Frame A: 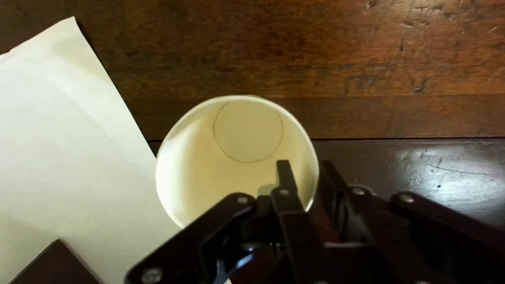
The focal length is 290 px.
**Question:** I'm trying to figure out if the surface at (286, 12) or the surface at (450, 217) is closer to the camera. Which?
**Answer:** The surface at (450, 217)

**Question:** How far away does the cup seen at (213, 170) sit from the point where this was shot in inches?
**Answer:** Approx. 9 inches

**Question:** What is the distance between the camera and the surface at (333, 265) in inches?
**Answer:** Approx. 3 inches

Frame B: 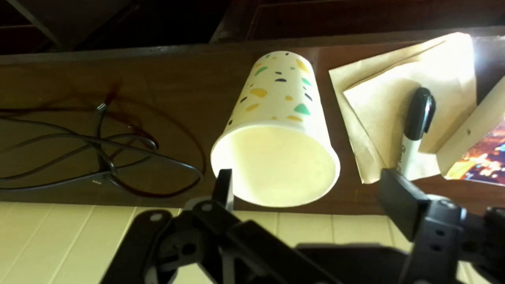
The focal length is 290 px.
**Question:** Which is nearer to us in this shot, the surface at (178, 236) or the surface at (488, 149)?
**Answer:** The surface at (178, 236)

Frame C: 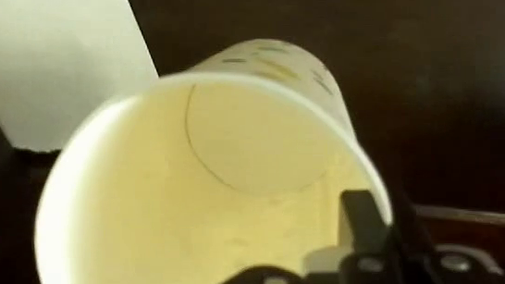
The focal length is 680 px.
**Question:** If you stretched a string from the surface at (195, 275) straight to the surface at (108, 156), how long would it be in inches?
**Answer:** Approx. 2 inches

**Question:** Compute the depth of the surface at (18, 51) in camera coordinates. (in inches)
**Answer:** Approx. 20 inches

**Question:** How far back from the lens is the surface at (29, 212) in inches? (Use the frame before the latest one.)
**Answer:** Approx. 21 inches

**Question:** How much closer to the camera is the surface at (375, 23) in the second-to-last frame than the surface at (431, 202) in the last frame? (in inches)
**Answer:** 9 inches

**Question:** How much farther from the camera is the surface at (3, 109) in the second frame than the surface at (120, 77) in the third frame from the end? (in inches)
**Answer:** 4 inches

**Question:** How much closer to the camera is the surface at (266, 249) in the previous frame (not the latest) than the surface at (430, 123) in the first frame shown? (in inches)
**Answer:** 6 inches

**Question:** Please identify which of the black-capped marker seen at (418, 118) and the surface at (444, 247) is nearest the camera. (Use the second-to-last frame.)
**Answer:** The surface at (444, 247)

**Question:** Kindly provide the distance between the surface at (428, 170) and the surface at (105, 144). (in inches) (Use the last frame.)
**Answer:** Approx. 16 inches

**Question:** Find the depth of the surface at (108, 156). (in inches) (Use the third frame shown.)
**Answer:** Approx. 8 inches

